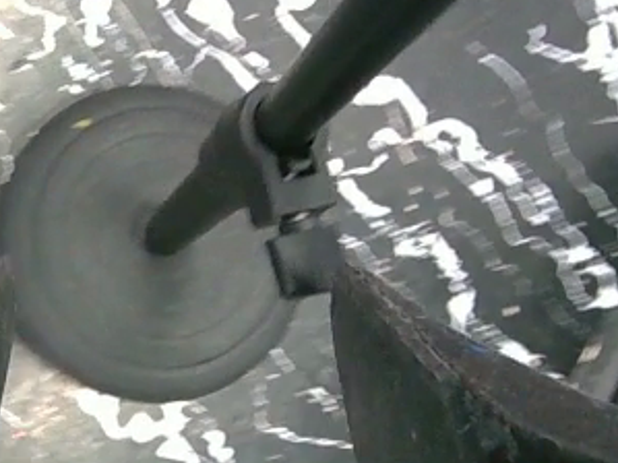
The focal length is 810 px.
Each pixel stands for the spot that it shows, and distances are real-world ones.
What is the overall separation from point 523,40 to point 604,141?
0.071 metres

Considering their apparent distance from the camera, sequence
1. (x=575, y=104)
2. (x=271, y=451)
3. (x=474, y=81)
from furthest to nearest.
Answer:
(x=575, y=104), (x=474, y=81), (x=271, y=451)

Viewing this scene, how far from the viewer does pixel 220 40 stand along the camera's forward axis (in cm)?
32.5

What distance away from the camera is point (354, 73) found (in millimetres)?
122

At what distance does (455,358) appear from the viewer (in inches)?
3.99

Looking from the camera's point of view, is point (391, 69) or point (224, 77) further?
point (391, 69)

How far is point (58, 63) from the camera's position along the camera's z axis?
0.950 feet

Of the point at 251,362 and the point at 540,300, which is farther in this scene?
the point at 540,300

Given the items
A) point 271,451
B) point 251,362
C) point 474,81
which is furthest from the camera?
point 474,81

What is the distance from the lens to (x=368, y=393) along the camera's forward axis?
0.421 feet

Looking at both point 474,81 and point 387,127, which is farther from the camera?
point 474,81

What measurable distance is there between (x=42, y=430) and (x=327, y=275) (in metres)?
0.172

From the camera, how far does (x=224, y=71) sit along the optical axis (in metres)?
0.326

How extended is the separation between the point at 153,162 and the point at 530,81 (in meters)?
0.213

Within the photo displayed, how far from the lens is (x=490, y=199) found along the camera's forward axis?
0.399 metres

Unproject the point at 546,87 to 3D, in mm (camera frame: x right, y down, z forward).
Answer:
(117, -72, 421)

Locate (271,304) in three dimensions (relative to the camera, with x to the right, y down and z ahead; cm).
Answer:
(-1.5, 2.8, 31.5)

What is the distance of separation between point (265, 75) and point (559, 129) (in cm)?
16.7

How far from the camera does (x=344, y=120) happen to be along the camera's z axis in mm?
356

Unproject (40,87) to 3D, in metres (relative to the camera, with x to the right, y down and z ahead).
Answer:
(-0.099, -0.053, 0.286)

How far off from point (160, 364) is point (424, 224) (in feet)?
0.482

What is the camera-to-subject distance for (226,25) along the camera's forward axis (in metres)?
0.327

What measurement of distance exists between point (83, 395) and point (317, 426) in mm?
102
